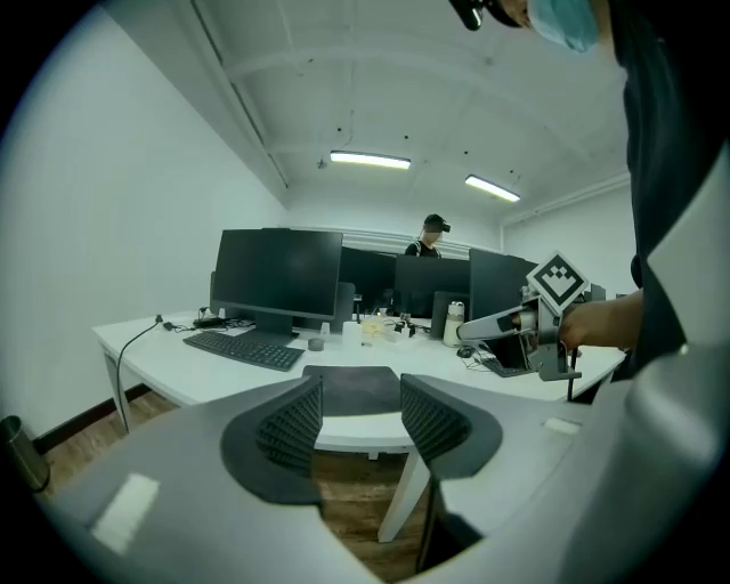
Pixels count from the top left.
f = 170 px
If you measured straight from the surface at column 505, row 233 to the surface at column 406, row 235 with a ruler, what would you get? 264.0 cm
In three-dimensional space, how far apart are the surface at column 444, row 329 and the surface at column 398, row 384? 51.0 cm
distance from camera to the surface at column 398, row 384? 39.8 cm
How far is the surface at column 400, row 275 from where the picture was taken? 105.2 cm
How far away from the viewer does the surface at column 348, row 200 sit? 352.0 cm
